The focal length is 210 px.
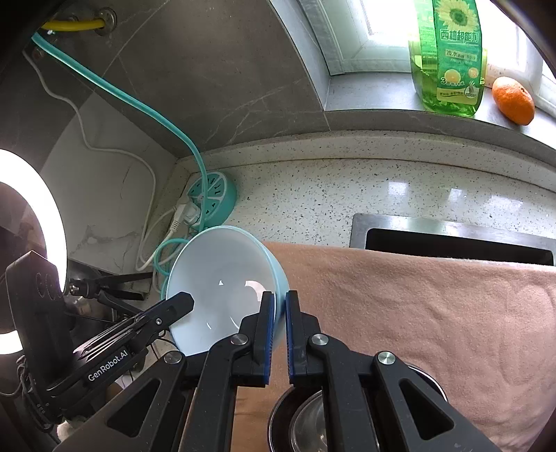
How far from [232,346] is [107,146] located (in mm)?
433

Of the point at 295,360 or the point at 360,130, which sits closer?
the point at 295,360

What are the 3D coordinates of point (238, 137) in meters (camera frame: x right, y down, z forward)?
(-0.072, -0.182, 0.338)

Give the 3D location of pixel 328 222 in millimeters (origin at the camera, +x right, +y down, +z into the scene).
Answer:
(67, -26, 285)

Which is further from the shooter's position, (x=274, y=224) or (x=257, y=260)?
(x=274, y=224)

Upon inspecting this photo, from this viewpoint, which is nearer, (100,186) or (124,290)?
(100,186)

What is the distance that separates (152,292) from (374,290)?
41.8 cm

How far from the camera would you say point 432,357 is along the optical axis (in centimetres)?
14.8

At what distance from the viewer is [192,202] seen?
350 mm

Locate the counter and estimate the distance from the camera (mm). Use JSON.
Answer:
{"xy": [346, 194], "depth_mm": 287}

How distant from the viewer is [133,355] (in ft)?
0.31

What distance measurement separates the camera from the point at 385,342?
0.18m

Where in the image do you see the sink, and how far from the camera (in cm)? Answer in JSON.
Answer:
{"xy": [451, 239], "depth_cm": 20.2}

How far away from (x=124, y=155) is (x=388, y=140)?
1.522 ft

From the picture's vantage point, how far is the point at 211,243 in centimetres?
16.3

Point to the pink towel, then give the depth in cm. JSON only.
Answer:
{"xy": [433, 313], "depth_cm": 16.4}

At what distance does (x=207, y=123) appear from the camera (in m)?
0.31

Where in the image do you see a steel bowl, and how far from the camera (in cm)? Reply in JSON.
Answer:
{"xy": [312, 421], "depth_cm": 12.9}

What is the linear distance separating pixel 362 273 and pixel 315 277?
0.170ft

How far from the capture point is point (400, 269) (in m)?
0.19

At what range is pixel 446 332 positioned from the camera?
0.15 metres
